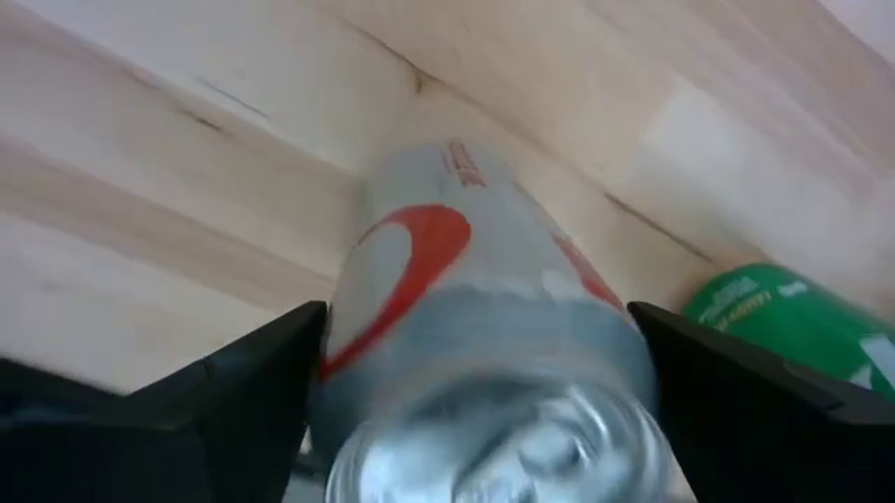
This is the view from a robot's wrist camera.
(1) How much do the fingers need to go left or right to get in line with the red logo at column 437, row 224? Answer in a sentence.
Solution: For the fingers to line up with the red logo at column 437, row 224, the hand should shift 1.2 cm to the left.
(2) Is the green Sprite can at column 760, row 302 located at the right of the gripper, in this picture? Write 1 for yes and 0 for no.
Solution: 1
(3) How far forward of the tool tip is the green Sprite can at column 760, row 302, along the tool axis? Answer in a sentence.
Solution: Ignoring sideways offset, the green Sprite can at column 760, row 302 is ahead of the fingertips along the approach axis by 5.7 cm.
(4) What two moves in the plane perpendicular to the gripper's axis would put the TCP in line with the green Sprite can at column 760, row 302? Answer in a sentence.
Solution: Aligning the claw with the green Sprite can at column 760, row 302 in the gripper's own frame takes 10.9 cm to the right and 2.4 cm down.
